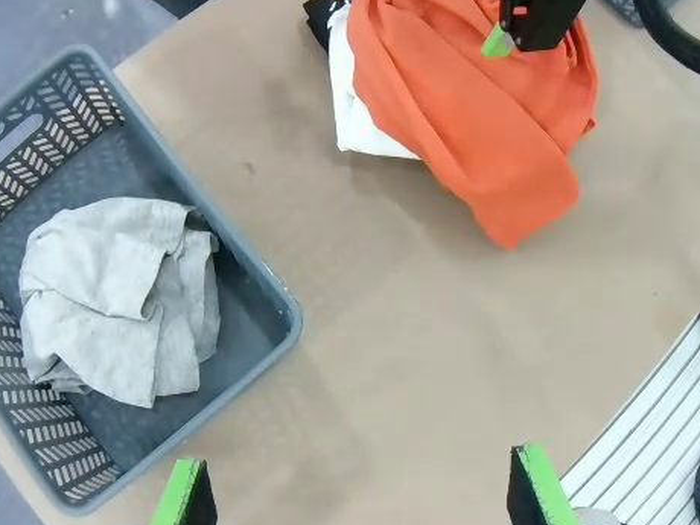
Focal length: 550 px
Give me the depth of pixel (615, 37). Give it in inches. It's about 22.3 inches away.
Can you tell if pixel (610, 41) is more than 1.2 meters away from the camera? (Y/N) N.
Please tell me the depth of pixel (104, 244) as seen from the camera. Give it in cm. It's about 40.0 centimeters away.
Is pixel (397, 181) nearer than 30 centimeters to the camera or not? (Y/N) N.
